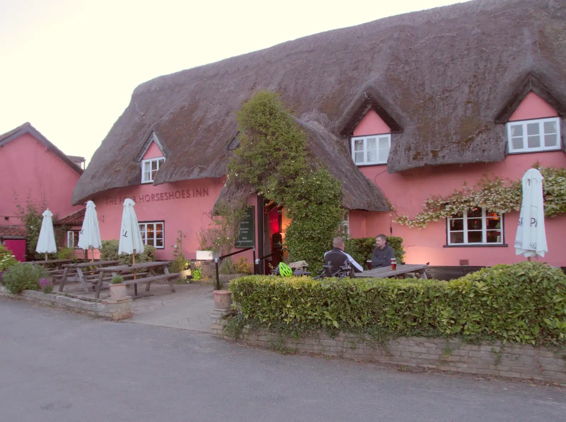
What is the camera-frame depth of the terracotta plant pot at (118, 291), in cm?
868.0
